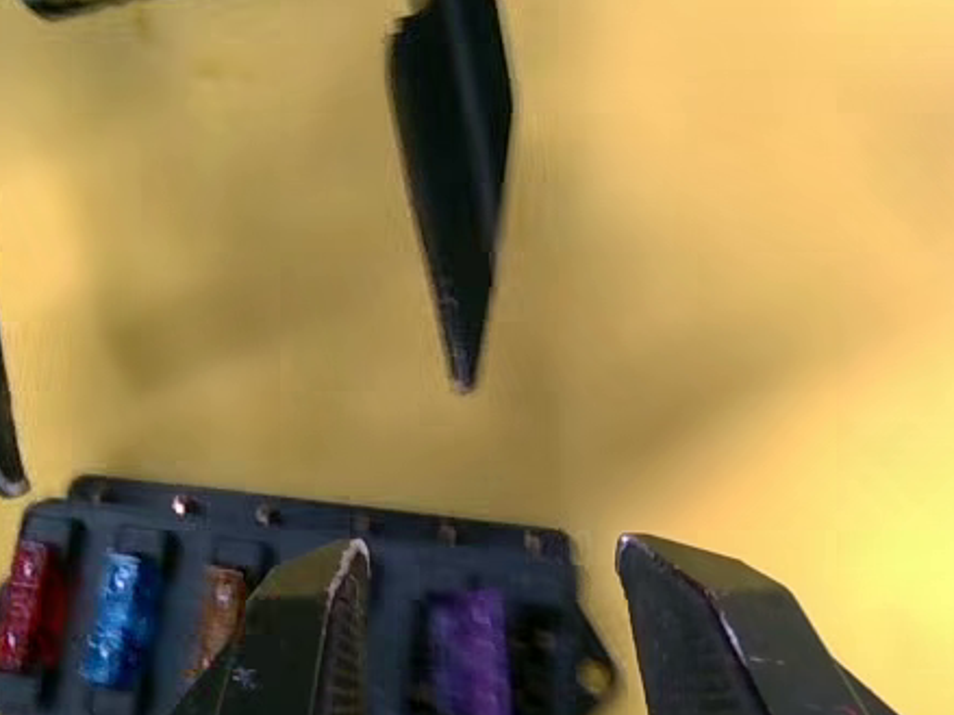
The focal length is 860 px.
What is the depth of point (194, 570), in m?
0.14
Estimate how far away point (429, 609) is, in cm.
13.7
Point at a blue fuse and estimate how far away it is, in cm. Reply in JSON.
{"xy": [127, 605], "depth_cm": 13.7}
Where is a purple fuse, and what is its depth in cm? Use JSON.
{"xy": [470, 659], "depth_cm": 13.4}
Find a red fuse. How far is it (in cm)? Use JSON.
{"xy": [35, 594], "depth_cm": 13.7}
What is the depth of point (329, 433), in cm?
16.5
